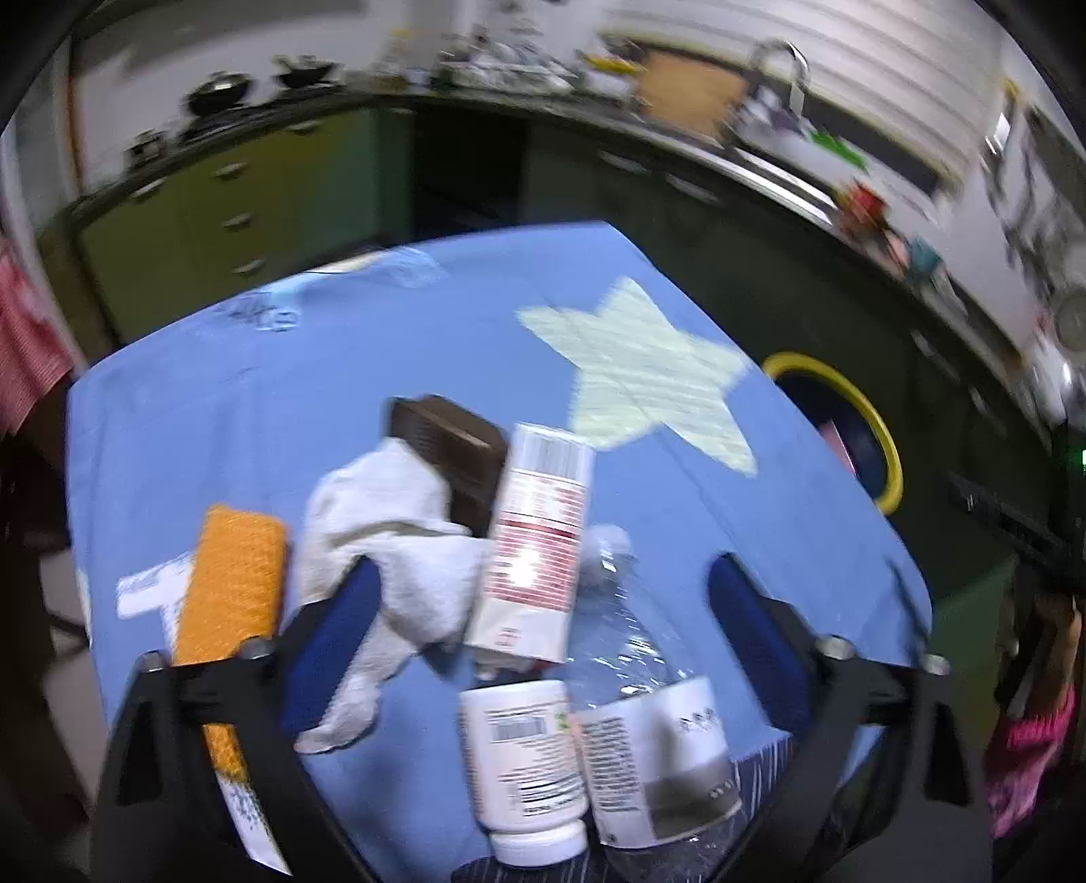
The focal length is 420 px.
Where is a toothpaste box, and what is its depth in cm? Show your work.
Location: (529, 577)
Edges: (492, 541), (578, 555)
Span in pixels = sqrt((578 - 492)^2 + (555 - 541)^2) = 87 px
Physical span: about 3.6 cm
Distance = focal length * physical span / span in pixels = 420 * 3.6 / 87 = 17.4 cm
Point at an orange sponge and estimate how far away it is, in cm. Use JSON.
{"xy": [235, 587], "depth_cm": 15.9}
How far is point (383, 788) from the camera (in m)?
0.138
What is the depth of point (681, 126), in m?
0.995
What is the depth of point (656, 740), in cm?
12.7
